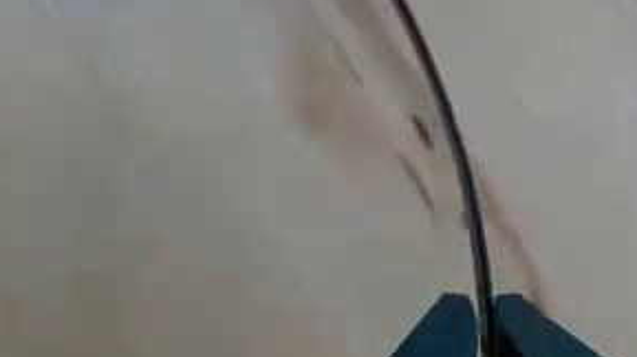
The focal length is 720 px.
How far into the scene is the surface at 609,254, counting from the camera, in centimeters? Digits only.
15.7

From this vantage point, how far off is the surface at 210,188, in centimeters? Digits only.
13.6

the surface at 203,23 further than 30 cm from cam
No

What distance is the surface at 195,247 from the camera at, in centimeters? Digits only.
13.5

